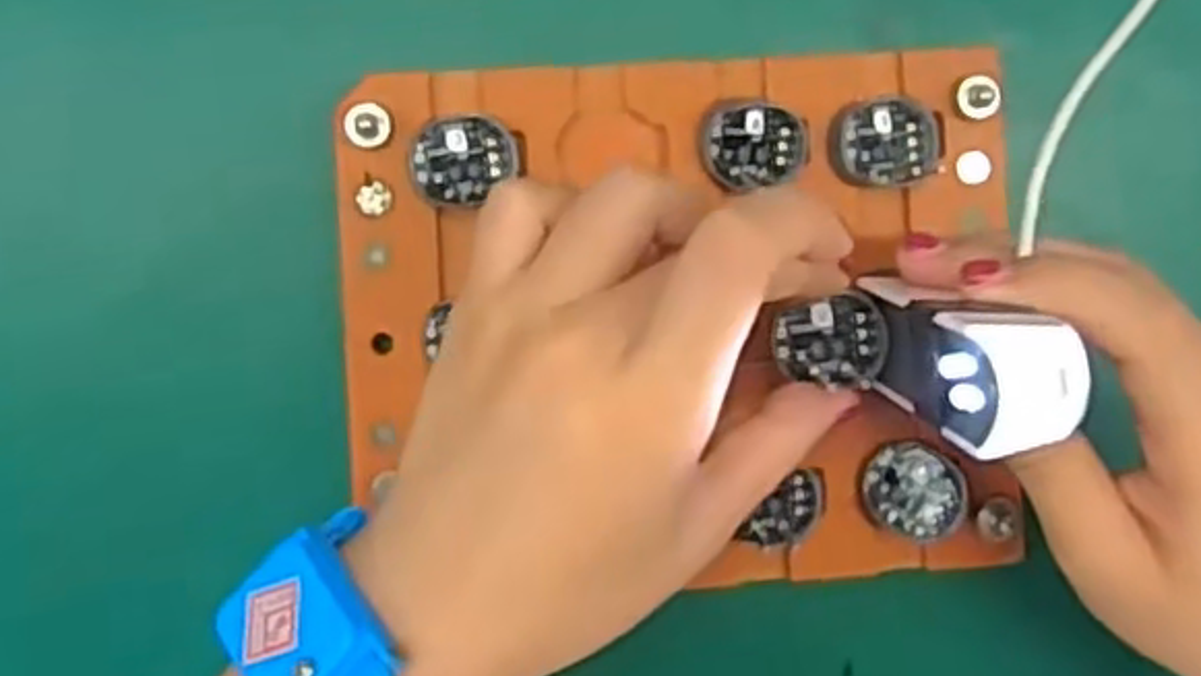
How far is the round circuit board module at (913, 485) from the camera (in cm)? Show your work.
Endpoints: (858, 491), (968, 491)
True size ≈ 3.1 cm
Size in the image = 968 - 858 = 110 px
Focal length ≈ 1250 px
Distance from the camera = focal length * true size / size in the image = 1250 * 3.1 / 110 = 35.2 cm
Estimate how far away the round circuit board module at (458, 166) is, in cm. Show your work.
Endpoints: (409, 161), (522, 161)
True size ≈ 3.1 cm
Size in the image = 522 - 409 = 113 px
Distance from the camera = focal length * true size / size in the image = 1250 * 3.1 / 113 = 34.3 cm
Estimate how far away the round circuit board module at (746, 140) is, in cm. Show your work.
Endpoints: (698, 146), (808, 145)
True size ≈ 3.1 cm
Size in the image = sqrt((808 - 698)^2 + (146 - 145)^2) = 110 px
Distance from the camera = focal length * true size / size in the image = 1250 * 3.1 / 110 = 35.2 cm
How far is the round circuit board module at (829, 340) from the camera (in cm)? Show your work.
Endpoints: (771, 340), (888, 340)
True size ≈ 2.9 cm
Size in the image = 888 - 771 = 117 px
Distance from the camera = focal length * true size / size in the image = 1250 * 2.9 / 117 = 31.0 cm
